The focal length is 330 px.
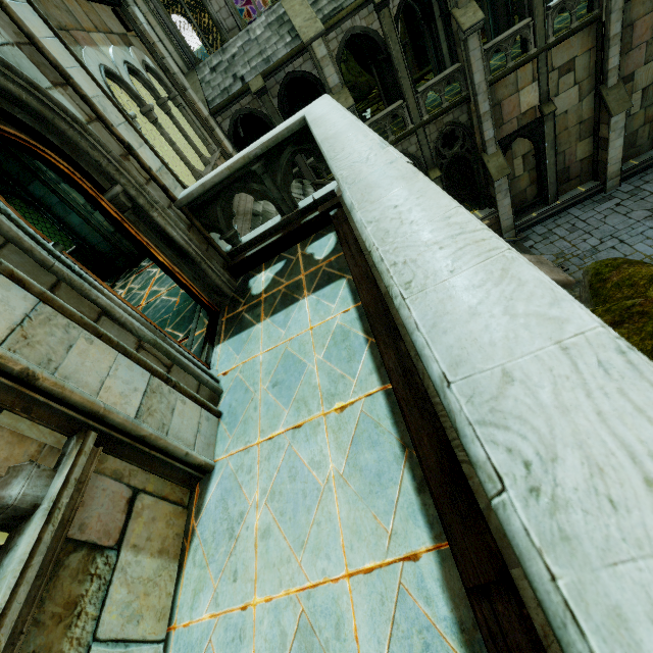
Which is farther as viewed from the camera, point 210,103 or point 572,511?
point 210,103

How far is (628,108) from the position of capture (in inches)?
632

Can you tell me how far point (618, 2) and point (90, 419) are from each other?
2346 cm

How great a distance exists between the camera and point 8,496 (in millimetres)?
1577

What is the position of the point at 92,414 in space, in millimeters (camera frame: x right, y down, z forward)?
(-1460, 550, 2035)

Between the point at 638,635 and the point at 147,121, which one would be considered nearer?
the point at 638,635

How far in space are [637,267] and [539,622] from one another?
712cm

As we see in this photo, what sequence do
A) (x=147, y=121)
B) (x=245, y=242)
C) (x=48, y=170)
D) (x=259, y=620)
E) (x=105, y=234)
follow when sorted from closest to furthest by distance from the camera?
(x=259, y=620)
(x=245, y=242)
(x=147, y=121)
(x=48, y=170)
(x=105, y=234)

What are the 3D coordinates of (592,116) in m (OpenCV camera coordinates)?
(14.11, -11.13, 17.33)

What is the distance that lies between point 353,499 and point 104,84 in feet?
18.8

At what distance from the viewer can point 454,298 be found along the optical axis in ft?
2.98

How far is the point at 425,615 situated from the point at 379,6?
61.1ft

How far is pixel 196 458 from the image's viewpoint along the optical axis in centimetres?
257

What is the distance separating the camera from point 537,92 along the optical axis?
53.3 ft

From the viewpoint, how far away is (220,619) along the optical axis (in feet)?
6.27

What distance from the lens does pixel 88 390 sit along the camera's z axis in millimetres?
2062

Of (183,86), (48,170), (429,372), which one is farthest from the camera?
(48,170)

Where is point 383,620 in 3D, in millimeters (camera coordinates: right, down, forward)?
(269, 1401, 1554)

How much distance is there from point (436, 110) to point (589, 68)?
7.59m

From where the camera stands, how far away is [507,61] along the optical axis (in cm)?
1525

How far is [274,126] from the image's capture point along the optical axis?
15.6 metres

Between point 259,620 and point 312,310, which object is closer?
point 259,620

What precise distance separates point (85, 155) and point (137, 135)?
1084 mm
